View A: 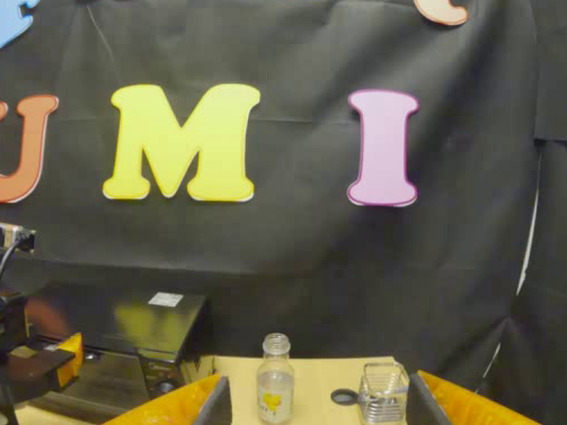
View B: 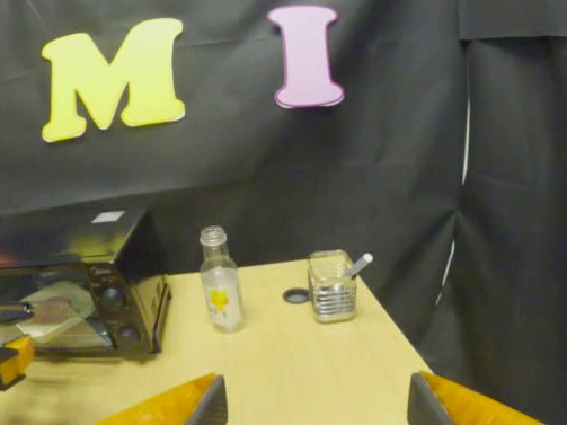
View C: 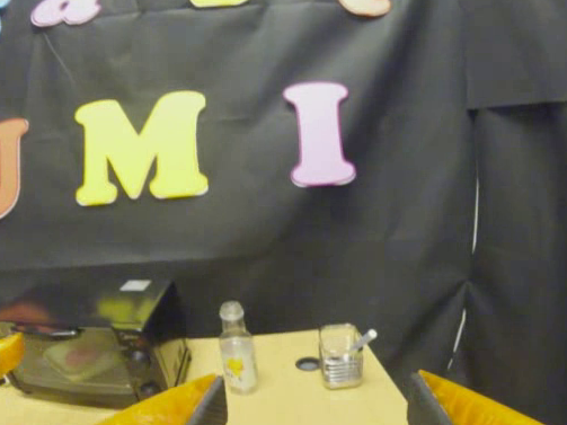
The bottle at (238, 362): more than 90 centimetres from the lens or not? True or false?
false
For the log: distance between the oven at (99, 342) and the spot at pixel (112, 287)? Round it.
around 19 centimetres
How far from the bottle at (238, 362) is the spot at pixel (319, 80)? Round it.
around 75 centimetres
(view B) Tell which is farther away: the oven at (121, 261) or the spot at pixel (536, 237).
the spot at pixel (536, 237)
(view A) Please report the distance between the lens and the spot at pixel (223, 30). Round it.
around 75 centimetres
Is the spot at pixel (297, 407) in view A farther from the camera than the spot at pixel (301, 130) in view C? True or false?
false
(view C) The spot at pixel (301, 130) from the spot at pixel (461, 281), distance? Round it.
around 65 centimetres
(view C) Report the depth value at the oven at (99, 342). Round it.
around 48 centimetres
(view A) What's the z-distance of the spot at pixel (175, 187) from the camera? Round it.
around 76 centimetres
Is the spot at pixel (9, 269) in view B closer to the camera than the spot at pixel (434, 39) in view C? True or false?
true
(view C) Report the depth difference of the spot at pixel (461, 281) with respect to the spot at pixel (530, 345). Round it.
around 26 centimetres
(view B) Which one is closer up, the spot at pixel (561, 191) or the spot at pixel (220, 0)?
the spot at pixel (561, 191)
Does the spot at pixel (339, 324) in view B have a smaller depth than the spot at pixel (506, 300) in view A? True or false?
true
